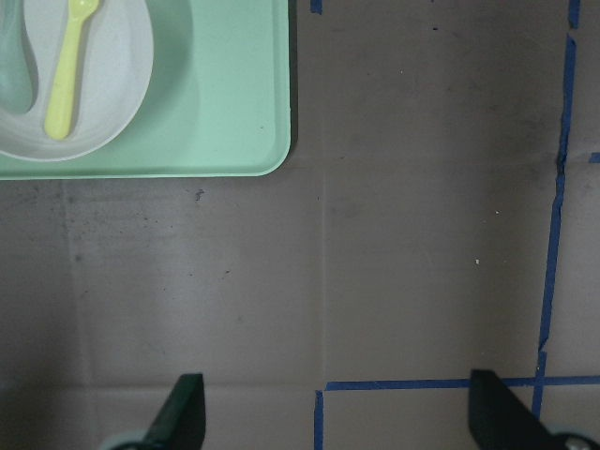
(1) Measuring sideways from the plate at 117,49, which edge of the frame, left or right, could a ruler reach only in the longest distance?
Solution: right
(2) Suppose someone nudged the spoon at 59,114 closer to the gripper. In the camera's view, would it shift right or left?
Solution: right
